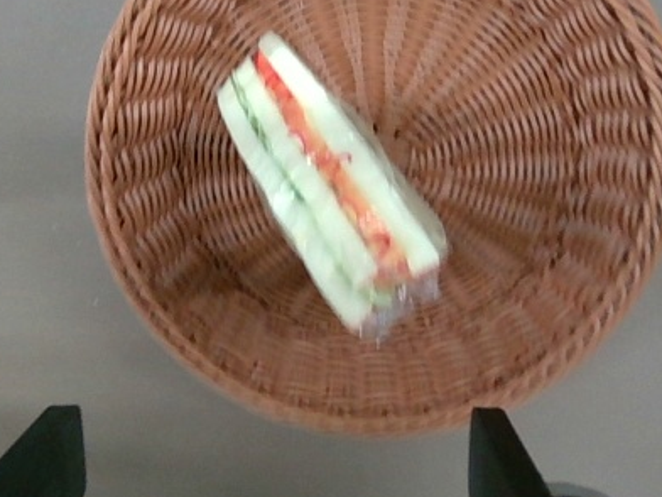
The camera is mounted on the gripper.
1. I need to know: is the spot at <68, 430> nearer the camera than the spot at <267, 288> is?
yes
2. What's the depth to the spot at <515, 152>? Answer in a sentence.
The spot at <515, 152> sits about 356 mm away.
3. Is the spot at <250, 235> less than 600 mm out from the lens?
yes
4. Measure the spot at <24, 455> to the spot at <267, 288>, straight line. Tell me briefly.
About 265 mm, straight-line.
